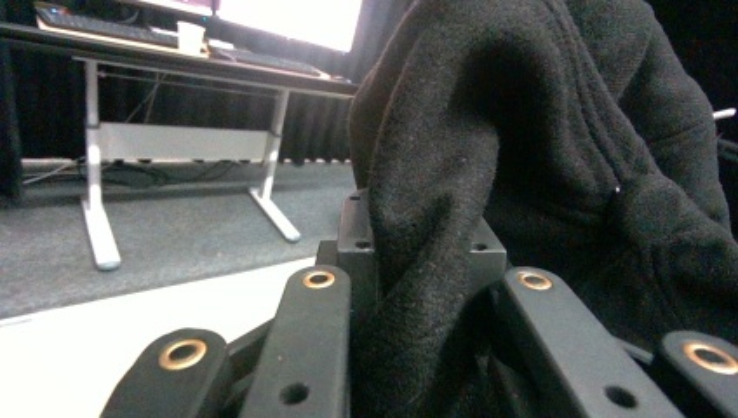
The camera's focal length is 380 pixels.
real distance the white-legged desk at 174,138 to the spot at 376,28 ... 4.4 ft
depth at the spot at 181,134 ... 5.4 ft
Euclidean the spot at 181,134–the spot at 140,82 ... 1.2 ft
